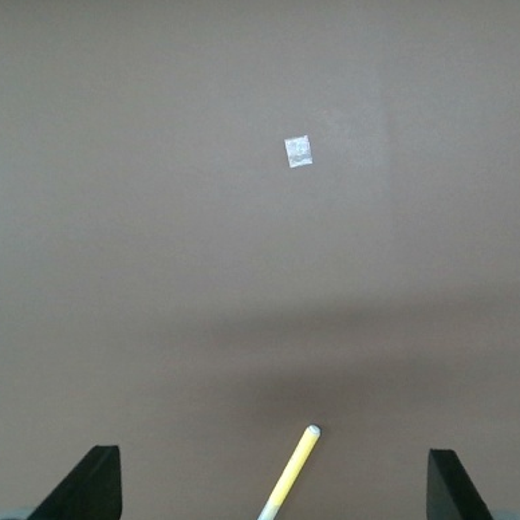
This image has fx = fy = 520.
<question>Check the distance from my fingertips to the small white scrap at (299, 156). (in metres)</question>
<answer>0.413</answer>
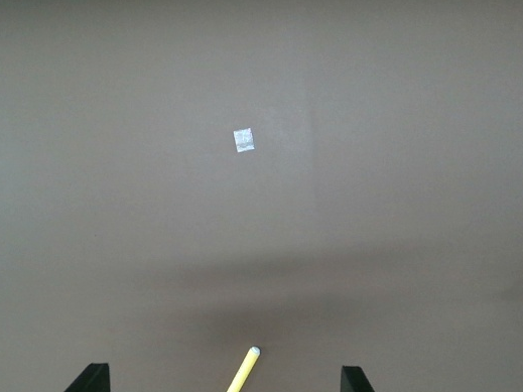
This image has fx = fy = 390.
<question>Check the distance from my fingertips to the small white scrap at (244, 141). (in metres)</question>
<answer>0.412</answer>
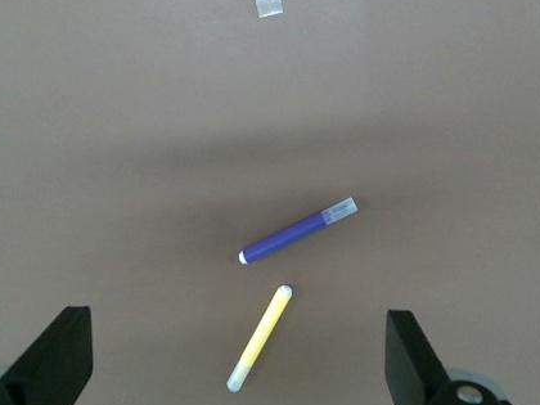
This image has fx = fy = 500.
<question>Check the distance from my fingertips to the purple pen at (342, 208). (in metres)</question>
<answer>0.360</answer>
